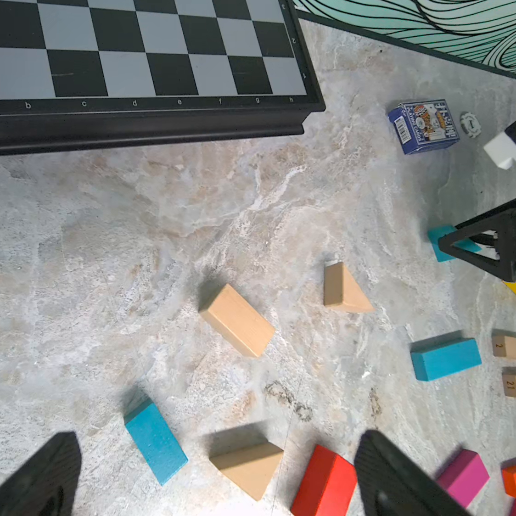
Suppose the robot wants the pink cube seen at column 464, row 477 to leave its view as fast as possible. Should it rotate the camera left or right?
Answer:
left
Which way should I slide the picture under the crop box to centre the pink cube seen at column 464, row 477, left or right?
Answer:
left
